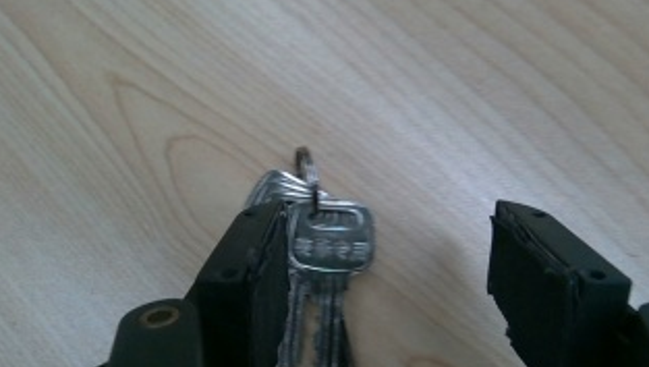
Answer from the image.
depth of the spot at (312, 146)
[inches] Just the number.
=> 5.6
What's the spatial distance between the spot at (436, 158) and the spot at (102, 86)? [inches] Just the number.
=> 4.4
Depth reading at the spot at (102, 86)? [inches] Just the number.
=> 6.1
How far back from the lens is the spot at (139, 146)? [inches] Just the number.
=> 5.8
Taking 10 inches as the threshold, is the spot at (61, 81) beyond it from the camera?
=> no
Which is the more faraway one, the spot at (131, 54) or the spot at (641, 336)?
=> spot at (131, 54)
The spot at (61, 81) from the spot at (139, 146), distance? [inches] Just the number.
=> 1.4
